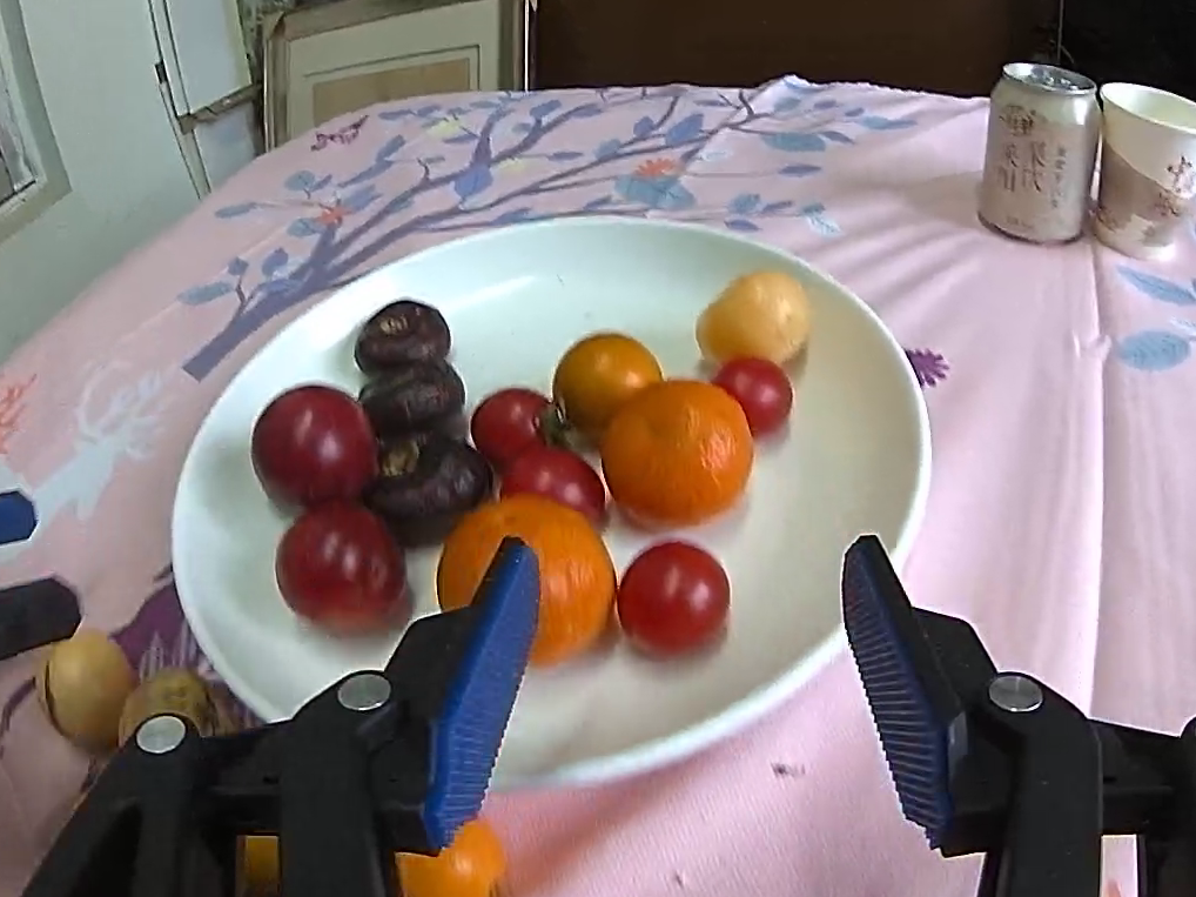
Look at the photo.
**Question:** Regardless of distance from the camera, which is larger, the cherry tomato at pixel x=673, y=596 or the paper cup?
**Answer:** The paper cup

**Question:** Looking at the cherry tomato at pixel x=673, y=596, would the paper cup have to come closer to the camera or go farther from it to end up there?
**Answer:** Closer

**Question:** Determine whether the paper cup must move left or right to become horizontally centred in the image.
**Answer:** Left

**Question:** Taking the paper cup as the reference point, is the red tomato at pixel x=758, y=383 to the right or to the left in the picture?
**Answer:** Left

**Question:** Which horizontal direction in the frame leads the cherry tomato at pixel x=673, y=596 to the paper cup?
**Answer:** Right

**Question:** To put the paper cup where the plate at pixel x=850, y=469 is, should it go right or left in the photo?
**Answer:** Left

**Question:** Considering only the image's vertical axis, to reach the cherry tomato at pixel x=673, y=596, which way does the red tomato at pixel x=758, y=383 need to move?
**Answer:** Down

